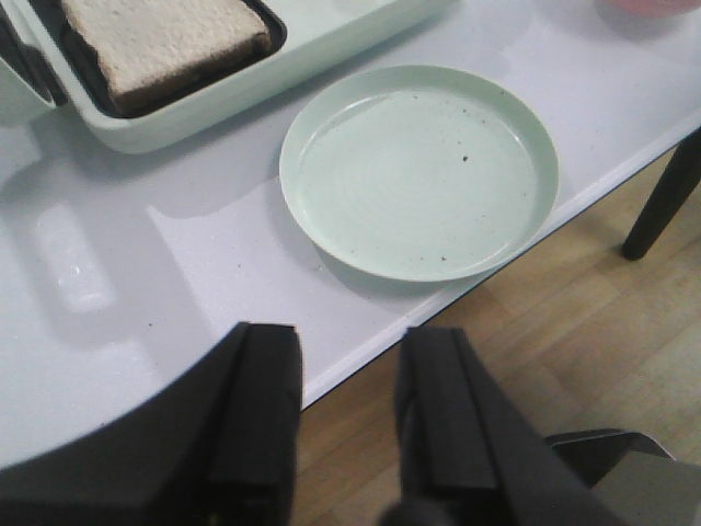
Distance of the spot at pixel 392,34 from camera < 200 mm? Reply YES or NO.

NO.

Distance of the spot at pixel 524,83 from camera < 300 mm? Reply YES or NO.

NO.

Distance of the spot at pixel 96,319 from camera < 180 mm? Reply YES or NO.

NO.

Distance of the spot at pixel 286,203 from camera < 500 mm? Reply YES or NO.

YES.

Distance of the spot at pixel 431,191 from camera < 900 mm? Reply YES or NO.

YES.

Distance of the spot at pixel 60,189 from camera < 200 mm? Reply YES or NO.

NO.

